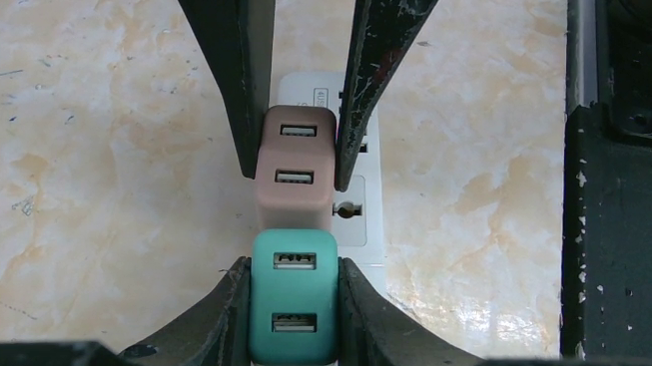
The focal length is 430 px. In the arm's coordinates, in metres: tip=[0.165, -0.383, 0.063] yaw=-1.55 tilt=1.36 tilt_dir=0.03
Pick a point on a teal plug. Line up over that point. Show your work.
Teal plug: at (293, 314)
Where the gripper would land: (295, 269)
Offset right in the image ≈ 0.001 m
Offset up in the image ≈ -0.022 m
Image right, in the arm's axes = (cos(yaw), sin(yaw)) = (cos(-1.55), sin(-1.55)) = (0.021, -1.000)
Image up, in the arm's axes = (-sin(yaw), cos(yaw)) = (1.000, 0.021)
Move = offset right · image right + offset up · image up = 0.001 · (0.021, -1.000) + (-0.022) · (1.000, 0.021) = (-0.022, -0.001) m
New position = tip + move = (0.165, -0.383) + (-0.022, -0.001) = (0.143, -0.384) m
Length of the move = √((-0.022)² + (-0.001)²) = 0.022 m
Lined up already (within 0.02 m)? 0.022 ≥ 0.02, so no
